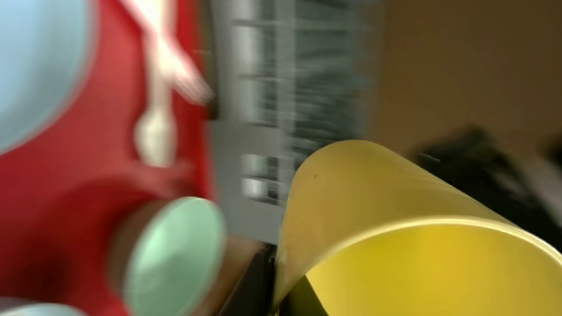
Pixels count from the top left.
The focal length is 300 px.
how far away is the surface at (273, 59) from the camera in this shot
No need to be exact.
29 centimeters
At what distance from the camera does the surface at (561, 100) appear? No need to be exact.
68 centimeters
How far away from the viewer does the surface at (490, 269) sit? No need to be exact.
10 centimeters
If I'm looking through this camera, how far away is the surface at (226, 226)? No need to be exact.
40 centimeters
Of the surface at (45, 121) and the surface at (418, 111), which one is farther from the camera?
The surface at (418, 111)
